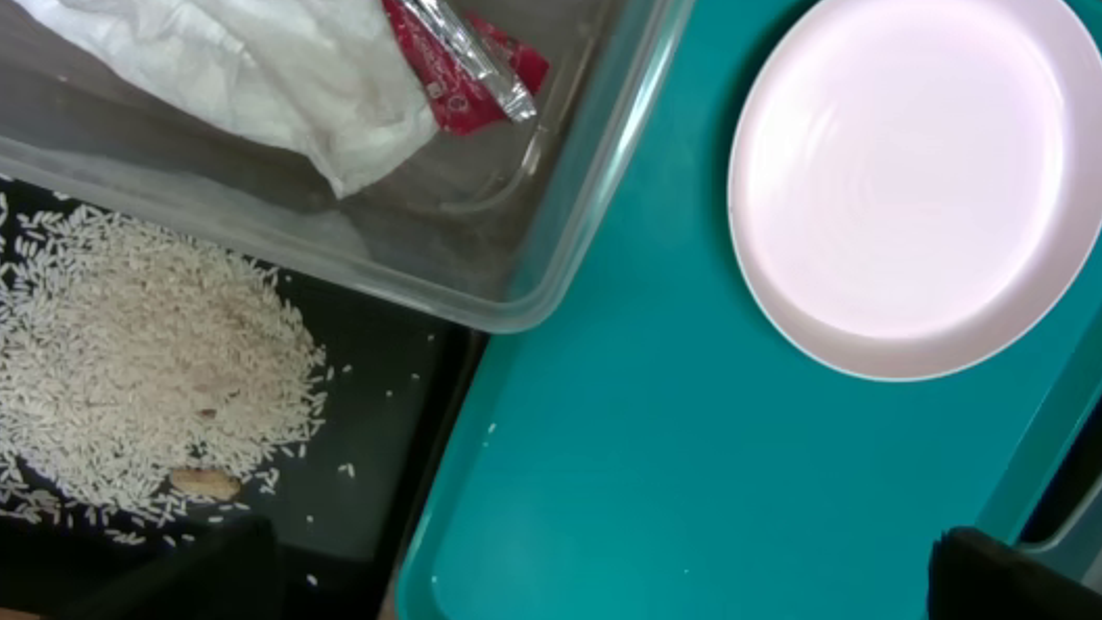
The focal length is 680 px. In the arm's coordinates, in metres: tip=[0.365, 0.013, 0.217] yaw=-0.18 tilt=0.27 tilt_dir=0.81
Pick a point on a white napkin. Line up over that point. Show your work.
White napkin: at (193, 30)
Going straight down, the gripper lands at: (535, 276)
Gap right in the picture ≈ -0.118 m
Gap up in the picture ≈ 0.095 m
Picture right, in the arm's axes = (cos(yaw), sin(yaw)) = (cos(-0.18), sin(-0.18)) = (0.984, -0.179)
Picture up, in the arm's axes = (-sin(yaw), cos(yaw)) = (0.179, 0.984)
Move = gap right × picture right + gap up × picture up = -0.118 × (0.984, -0.179) + 0.095 × (0.179, 0.984) = (-0.099, 0.115) m
Goal = tip + move = (0.365, 0.013) + (-0.099, 0.115) = (0.266, 0.128) m
Length of the move = √((-0.099)² + 0.115²) = 0.152 m
Lined up before the move (within 0.02 m)? 0.152 ≥ 0.02, so no
